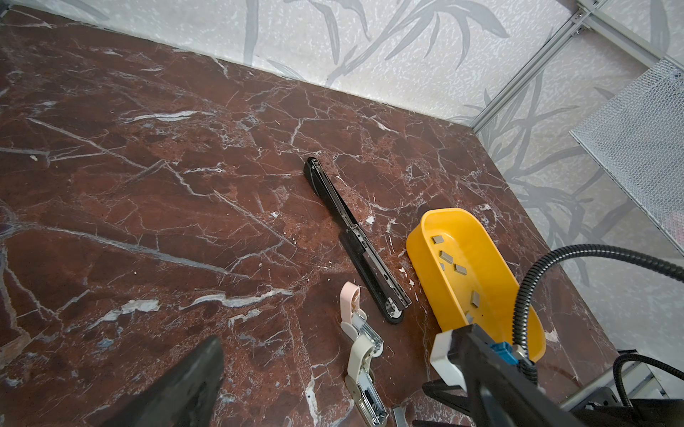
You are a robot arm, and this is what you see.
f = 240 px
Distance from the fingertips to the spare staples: 17 inches.
